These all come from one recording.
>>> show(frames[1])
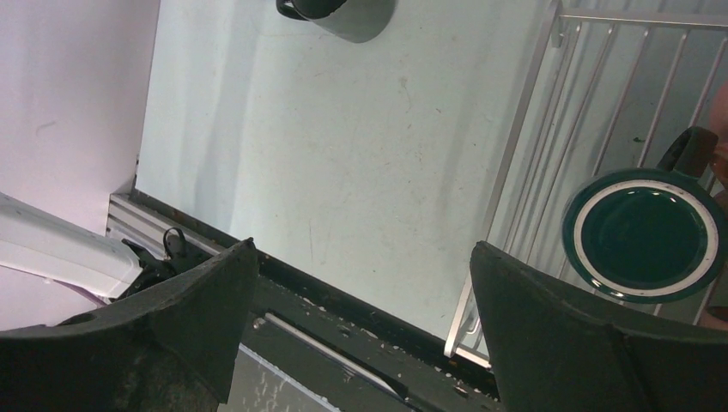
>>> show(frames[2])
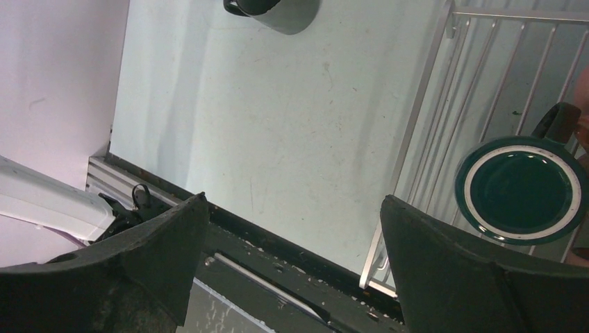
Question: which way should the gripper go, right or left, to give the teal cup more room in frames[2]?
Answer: left

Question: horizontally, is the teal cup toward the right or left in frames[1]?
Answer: right

